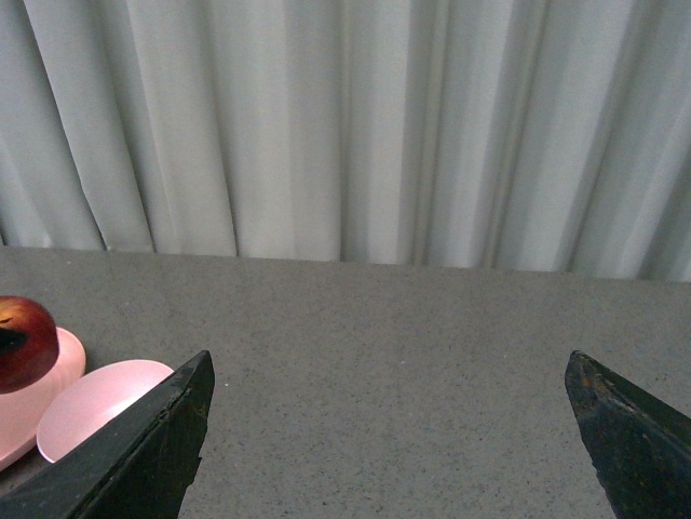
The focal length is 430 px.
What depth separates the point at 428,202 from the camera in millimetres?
703

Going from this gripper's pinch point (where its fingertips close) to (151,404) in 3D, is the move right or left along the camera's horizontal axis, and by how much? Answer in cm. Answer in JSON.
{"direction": "left", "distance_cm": 4.3}

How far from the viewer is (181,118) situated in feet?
1.971

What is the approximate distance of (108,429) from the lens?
0.072 meters

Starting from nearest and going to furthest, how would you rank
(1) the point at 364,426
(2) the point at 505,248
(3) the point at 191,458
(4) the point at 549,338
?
(3) the point at 191,458 → (1) the point at 364,426 → (4) the point at 549,338 → (2) the point at 505,248

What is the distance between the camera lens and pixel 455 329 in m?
0.567

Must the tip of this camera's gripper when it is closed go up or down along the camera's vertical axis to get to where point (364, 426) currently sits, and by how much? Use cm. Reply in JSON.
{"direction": "down", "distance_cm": 14.0}

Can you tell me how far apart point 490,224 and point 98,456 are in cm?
70.5

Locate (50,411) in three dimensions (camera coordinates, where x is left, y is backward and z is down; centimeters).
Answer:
(27.7, -39.8, 13.7)

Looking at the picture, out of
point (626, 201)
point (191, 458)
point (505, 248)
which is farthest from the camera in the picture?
point (505, 248)

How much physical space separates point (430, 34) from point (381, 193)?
22.7 centimetres

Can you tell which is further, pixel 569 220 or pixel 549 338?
pixel 569 220

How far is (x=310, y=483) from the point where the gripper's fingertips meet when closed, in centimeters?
33.0

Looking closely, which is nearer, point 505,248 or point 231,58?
point 231,58

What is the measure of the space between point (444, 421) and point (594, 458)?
37.2 cm

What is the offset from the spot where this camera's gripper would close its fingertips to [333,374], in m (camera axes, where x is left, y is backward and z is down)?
(0.023, -0.393, 0.103)

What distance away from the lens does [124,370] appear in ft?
1.446

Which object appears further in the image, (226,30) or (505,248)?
(505,248)

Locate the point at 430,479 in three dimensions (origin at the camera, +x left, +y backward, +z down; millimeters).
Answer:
(-76, -383, 193)

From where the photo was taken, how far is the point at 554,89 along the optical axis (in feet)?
1.944

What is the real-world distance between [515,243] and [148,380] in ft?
1.926

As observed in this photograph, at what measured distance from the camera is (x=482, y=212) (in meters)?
0.677

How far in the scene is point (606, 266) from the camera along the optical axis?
70.7 cm

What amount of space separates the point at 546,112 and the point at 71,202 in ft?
2.446

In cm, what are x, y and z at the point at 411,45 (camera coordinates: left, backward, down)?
(-8.5, -55.2, -28.2)

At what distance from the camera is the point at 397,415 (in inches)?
17.48

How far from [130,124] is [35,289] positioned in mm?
287
